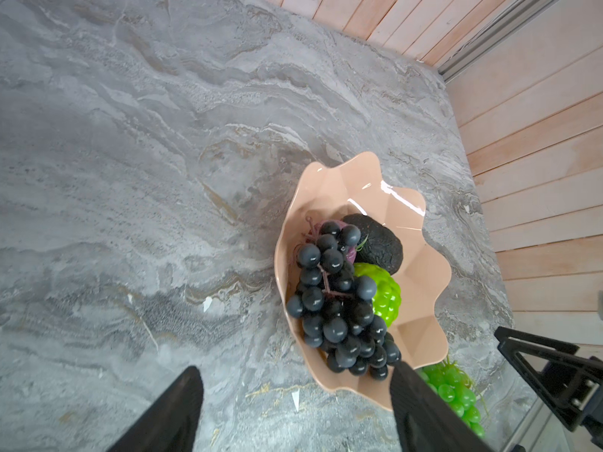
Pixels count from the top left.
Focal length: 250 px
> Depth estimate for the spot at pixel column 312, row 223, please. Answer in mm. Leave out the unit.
292
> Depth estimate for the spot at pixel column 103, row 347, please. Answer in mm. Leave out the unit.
190
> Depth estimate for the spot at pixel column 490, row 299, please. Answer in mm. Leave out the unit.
515
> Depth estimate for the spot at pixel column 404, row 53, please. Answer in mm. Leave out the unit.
593
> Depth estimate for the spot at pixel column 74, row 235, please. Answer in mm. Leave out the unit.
197
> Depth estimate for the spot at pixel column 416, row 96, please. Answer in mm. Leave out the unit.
542
